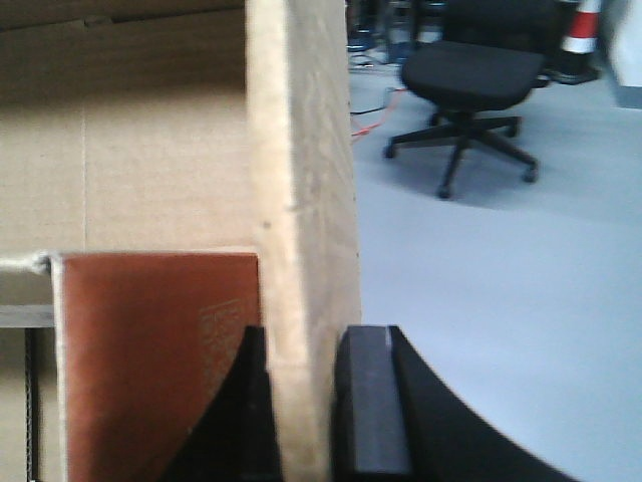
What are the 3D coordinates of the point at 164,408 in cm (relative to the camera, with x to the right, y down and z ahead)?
(-4.7, 5.5, 15.2)

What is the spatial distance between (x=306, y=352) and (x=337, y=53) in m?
0.124

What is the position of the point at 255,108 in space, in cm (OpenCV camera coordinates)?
(-1.1, -2.0, 8.6)

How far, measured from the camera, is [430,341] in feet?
4.784

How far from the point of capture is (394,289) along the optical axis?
1.605m

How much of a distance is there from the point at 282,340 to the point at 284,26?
0.180 ft

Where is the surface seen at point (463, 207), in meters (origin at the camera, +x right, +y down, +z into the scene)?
(0.530, -0.069, 1.843)

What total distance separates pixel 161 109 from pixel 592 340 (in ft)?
4.862

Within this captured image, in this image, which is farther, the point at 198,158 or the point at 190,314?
the point at 198,158

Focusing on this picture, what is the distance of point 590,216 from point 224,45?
70.90 inches

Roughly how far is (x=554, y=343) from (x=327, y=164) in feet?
4.917

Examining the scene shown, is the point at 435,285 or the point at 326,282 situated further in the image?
the point at 435,285

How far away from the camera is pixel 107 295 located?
12.2cm

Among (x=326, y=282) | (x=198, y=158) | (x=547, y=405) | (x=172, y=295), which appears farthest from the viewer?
(x=547, y=405)

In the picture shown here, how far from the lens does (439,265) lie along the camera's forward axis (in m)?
1.655

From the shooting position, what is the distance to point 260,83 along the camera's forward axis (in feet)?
0.284

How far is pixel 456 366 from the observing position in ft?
4.591

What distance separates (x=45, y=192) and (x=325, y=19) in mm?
221

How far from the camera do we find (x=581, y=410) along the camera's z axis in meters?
1.292

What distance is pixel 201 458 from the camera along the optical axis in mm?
70

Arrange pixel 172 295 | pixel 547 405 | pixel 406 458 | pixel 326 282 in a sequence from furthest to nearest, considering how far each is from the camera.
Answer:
pixel 547 405
pixel 172 295
pixel 326 282
pixel 406 458

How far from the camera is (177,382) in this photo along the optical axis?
15.7cm

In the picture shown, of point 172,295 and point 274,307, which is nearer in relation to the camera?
point 274,307
